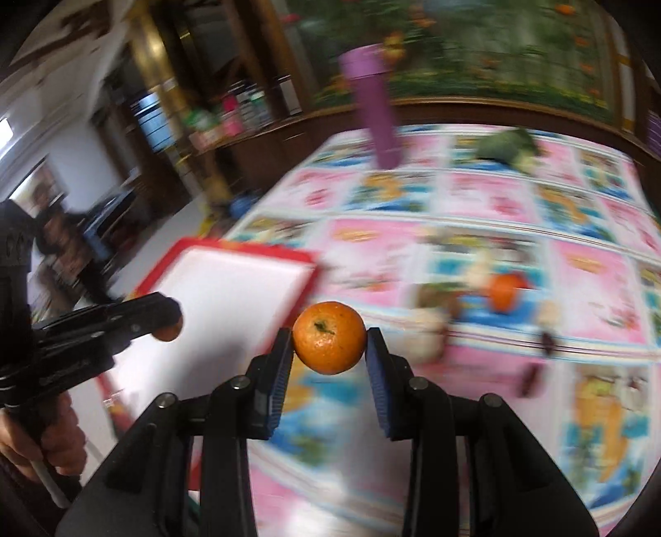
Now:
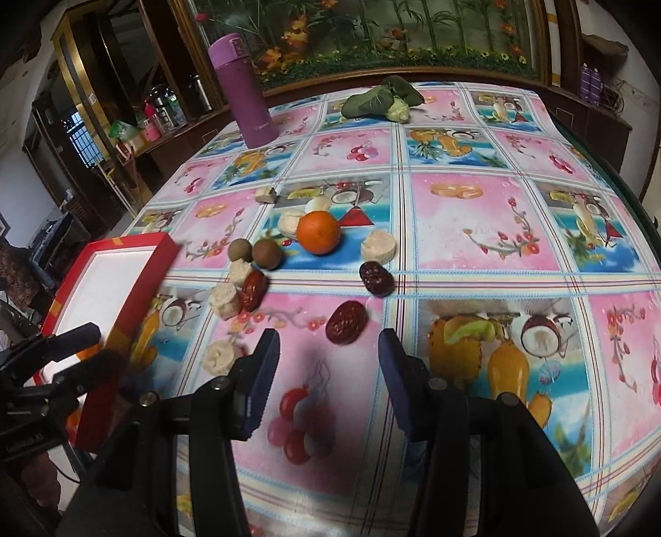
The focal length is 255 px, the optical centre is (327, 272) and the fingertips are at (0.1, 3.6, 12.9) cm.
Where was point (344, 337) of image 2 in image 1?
[529, 392]
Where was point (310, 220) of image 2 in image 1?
[506, 281]
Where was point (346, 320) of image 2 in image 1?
[531, 378]
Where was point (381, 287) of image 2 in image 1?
[552, 350]
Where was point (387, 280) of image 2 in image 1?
[555, 345]
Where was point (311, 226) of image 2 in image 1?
[507, 288]
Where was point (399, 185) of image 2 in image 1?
[546, 250]
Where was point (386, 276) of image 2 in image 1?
[555, 342]
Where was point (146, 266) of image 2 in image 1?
[292, 286]
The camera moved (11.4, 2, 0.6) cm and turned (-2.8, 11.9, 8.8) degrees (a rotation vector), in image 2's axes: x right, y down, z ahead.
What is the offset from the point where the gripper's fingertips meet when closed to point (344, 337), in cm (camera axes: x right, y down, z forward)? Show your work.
Same point in image 1: (529, 392)
Lens distortion: too large to triangulate
Depth by eye: about 14.4 cm
Right of the camera = (x - centre x) * depth / focal length = (344 - 327) * 14.4 / 255 = 1.0 cm
Down from the camera = (y - centre y) * depth / focal length = (337 - 272) * 14.4 / 255 = 3.7 cm
Offset = (right, down, depth) - fingertips = (1.0, 3.7, 14.4) - (0.1, 3.6, 12.9) = (0.9, 0.1, 1.5) cm
Would the fingertips close on that exact spot? maybe
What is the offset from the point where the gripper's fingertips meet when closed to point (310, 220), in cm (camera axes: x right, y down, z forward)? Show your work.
Same point in image 1: (506, 281)
Lens distortion: too large to triangulate
Depth by eye: about 18.6 cm
Right of the camera = (x - centre x) * depth / focal length = (310 - 327) * 18.6 / 255 = -1.2 cm
Down from the camera = (y - centre y) * depth / focal length = (220 - 272) * 18.6 / 255 = -3.8 cm
Offset = (right, down, depth) - fingertips = (-1.2, -3.8, 18.6) - (0.1, 3.6, 12.9) = (-1.3, -7.4, 5.7) cm
Would the fingertips close on that exact spot? no
